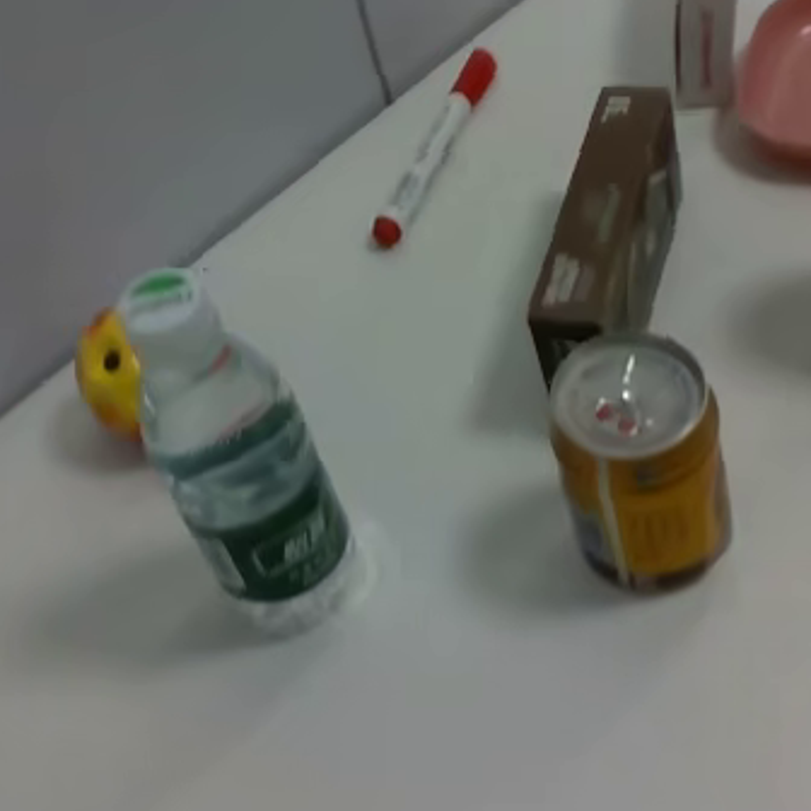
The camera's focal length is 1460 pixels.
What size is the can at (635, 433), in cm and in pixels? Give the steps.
True span ≈ 8.8 cm
Edge pixels: (624, 333), (654, 587)
Span in pixels = √((654 − 624)² + (587 − 333)²) = 256 px
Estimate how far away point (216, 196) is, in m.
0.672
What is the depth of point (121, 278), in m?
0.651
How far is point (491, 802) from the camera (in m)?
0.462
